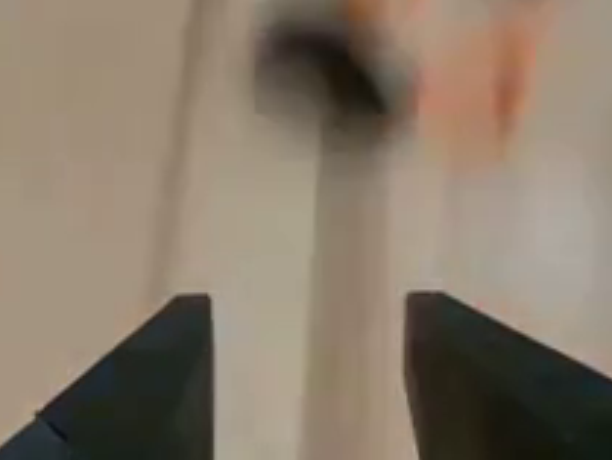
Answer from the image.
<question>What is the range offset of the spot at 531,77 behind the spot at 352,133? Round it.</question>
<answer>5 centimetres</answer>
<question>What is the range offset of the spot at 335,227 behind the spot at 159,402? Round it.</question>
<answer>21 centimetres</answer>
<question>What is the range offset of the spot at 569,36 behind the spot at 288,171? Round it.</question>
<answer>9 centimetres</answer>
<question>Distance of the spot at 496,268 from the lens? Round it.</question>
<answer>31 centimetres</answer>
